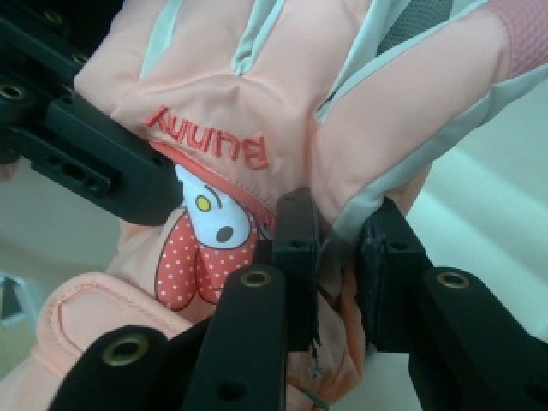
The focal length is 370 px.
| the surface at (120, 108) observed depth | 109 millimetres. |
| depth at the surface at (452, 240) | 245 millimetres. |
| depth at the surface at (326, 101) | 89 millimetres. |
